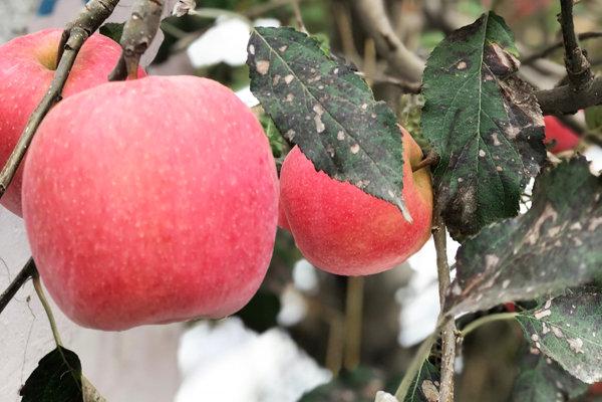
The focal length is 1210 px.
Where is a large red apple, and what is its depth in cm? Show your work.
Pixel: (149, 203)
Edge pixels: (37, 261), (266, 141)
Apparent size = sqrt((266 - 37)^2 + (261 - 141)^2) = 259 px
Real size: about 8.7 cm
Distance = focal length * real size / apparent size = 1210 * 8.7 / 259 = 40.6 cm
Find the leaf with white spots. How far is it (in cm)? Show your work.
Pixel: (480, 125)
Edge pixels: (478, 20), (482, 227)
Apparent size = sqrt((482 - 478)^2 + (227 - 20)^2) = 207 px
Real size: about 7.9 cm
Distance = focal length * real size / apparent size = 1210 * 7.9 / 207 = 46.2 cm
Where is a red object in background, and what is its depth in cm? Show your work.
Pixel: (560, 135)
Edge pixels: (544, 117), (571, 148)
Apparent size = sqrt((571 - 544)^2 + (148 - 117)^2) = 41 px
Real size: about 2.5 cm
Distance = focal length * real size / apparent size = 1210 * 2.5 / 41 = 73.8 cm
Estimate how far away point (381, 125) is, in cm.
42.2
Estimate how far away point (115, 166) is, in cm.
40.3
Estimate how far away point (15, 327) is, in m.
0.541
